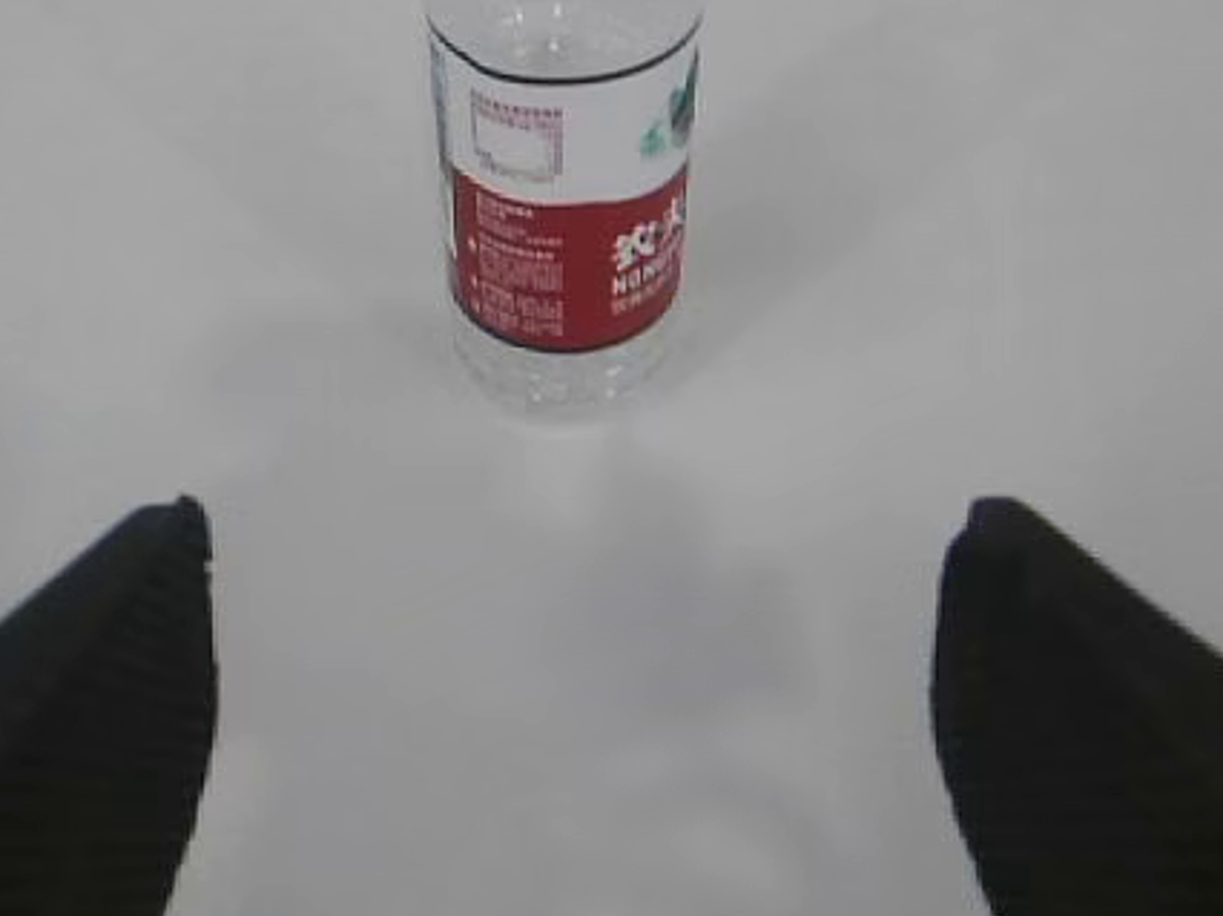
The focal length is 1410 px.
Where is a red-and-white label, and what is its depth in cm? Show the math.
Location: (561, 167)
Opposite edges: (443, 192), (684, 192)
Size in the image = 684 - 443 = 241 px
Real size ≈ 5.8 cm
Depth = focal length · real size / size in the image = 1410 · 5.8 / 241 = 33.9 cm
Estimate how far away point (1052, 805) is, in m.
0.097
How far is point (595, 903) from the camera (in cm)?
30.0
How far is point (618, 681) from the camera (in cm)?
33.4
